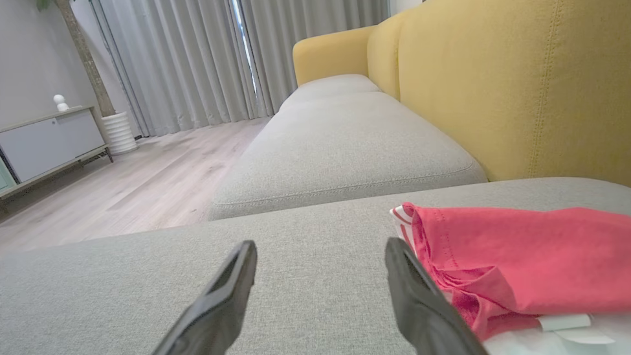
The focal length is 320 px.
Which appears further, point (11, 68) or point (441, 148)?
point (11, 68)

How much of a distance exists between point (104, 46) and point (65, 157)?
65.58 inches

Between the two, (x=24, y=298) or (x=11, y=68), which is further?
(x=11, y=68)

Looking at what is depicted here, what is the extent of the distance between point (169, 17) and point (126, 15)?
0.44 metres

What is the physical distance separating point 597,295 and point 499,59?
0.51m

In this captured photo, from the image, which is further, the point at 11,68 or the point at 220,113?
the point at 220,113

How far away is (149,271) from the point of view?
0.32 m

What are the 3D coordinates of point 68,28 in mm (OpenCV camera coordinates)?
(-2182, -1318, 2949)

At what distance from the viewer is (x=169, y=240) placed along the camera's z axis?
0.40 metres

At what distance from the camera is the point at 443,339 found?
0.219 feet

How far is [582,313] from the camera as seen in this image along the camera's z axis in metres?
0.17

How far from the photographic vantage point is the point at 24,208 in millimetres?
2010

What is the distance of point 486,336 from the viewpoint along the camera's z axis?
0.17 meters

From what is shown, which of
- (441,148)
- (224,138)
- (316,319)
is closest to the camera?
(316,319)

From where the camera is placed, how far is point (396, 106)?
1.08 metres

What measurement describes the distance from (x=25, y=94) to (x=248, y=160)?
2798 millimetres

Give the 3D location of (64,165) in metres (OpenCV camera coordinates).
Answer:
(-1.840, -0.090, 2.333)

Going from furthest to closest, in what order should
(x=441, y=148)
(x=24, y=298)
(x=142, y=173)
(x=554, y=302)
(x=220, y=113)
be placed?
(x=220, y=113), (x=142, y=173), (x=441, y=148), (x=24, y=298), (x=554, y=302)

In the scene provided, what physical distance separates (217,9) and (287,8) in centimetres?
70.6

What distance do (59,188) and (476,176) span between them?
9.128 ft

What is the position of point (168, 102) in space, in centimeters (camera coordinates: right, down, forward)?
(-166.6, -84.4, 375.7)

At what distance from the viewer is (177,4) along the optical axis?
11.273 feet

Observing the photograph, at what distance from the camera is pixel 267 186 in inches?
24.35
